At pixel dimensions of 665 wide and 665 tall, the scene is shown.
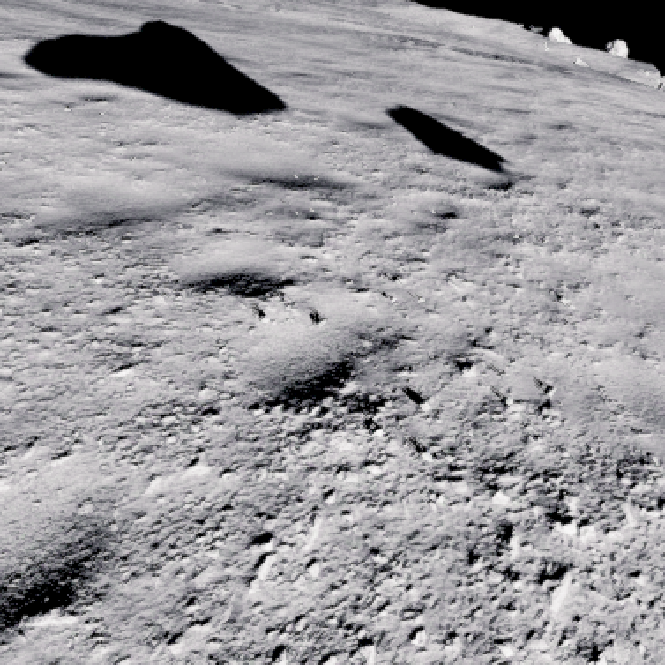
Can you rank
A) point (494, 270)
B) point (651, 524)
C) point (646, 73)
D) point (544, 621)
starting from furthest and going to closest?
1. point (646, 73)
2. point (494, 270)
3. point (651, 524)
4. point (544, 621)

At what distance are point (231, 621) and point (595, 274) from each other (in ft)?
12.5

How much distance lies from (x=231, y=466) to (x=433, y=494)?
0.86 meters

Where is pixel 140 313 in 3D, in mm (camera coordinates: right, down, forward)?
(-1029, -122, 3317)

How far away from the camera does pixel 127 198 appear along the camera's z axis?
14.9 ft

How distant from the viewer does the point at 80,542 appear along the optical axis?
2159mm

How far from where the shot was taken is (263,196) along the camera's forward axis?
4904 mm

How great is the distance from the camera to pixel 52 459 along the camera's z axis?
8.02 ft

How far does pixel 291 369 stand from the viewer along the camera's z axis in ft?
9.98

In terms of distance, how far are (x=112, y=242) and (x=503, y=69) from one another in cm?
1333

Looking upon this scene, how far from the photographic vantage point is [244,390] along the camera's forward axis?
113 inches

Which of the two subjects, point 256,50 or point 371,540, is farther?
point 256,50

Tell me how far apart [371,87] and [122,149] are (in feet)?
18.8

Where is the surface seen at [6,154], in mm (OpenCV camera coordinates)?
(-2565, -1455, 4912)

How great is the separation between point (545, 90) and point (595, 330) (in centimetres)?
1063

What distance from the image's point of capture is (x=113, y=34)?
9766 mm

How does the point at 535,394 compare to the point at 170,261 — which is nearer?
the point at 535,394

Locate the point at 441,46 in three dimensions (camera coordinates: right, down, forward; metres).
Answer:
(3.32, -8.60, 16.15)

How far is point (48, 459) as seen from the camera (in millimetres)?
2442

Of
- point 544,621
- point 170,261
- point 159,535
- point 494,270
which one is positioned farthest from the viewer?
point 494,270

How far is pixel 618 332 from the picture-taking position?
3.70m

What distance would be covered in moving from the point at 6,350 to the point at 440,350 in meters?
2.20
